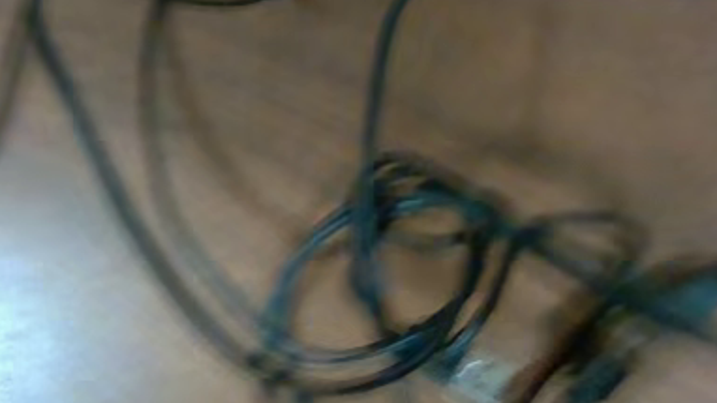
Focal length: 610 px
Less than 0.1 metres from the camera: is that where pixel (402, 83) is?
no

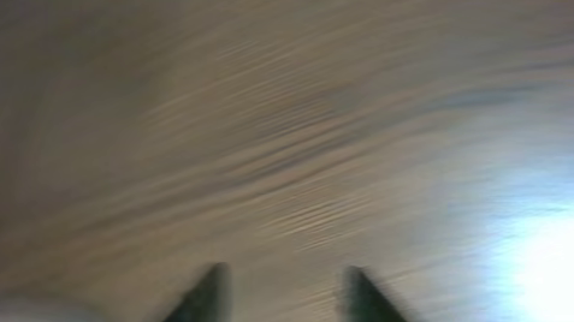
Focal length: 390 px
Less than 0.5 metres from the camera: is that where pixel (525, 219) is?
yes

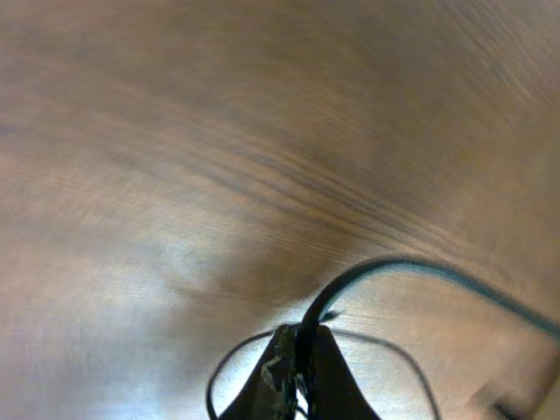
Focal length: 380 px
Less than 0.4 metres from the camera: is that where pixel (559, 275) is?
no

